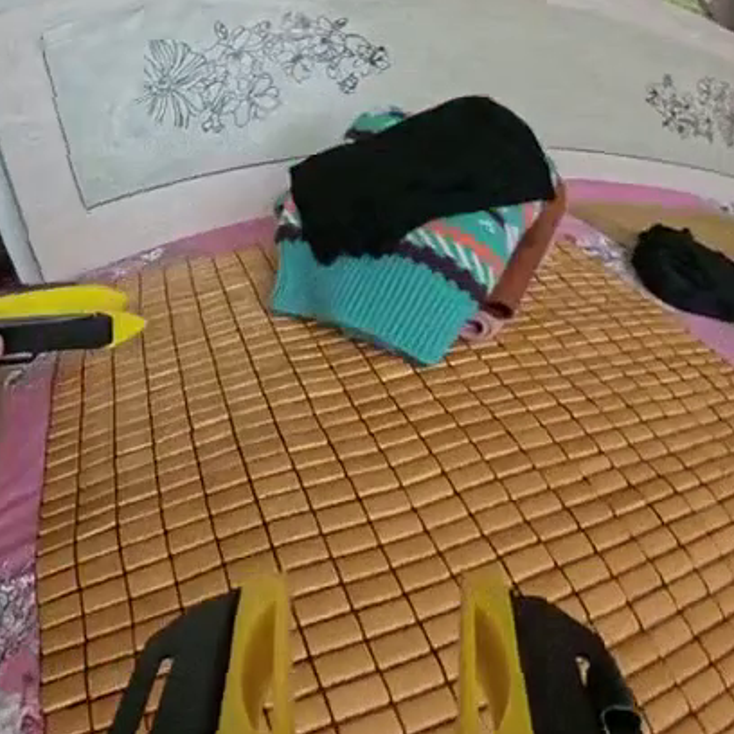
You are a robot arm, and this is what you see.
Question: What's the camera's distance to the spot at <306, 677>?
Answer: 25.3 centimetres or so.

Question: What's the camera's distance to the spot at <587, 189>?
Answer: 102.9 centimetres or so.

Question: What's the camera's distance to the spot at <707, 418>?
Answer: 46.7 centimetres or so.

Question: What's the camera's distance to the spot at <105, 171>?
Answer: 74.1 centimetres or so.

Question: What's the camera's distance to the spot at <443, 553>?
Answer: 32.8 centimetres or so.

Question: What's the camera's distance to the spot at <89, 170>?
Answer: 73.0 centimetres or so.

